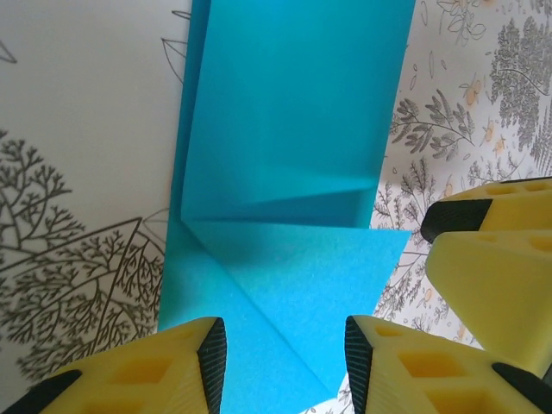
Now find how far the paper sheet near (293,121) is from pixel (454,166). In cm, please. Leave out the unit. 14.2
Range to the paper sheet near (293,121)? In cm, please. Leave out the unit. 11.6
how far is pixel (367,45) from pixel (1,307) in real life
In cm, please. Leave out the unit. 14.3
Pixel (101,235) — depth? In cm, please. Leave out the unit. 8.3
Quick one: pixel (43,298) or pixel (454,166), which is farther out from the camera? pixel (454,166)
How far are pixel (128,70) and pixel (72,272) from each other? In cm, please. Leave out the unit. 5.0
